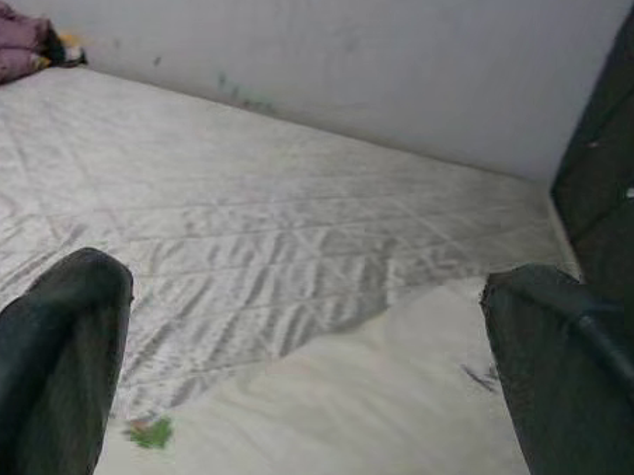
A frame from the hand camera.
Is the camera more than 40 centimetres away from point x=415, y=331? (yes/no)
Yes

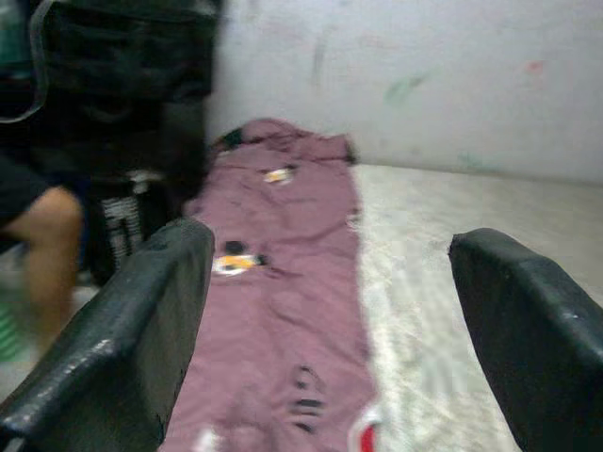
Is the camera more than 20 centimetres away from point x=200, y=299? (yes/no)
No

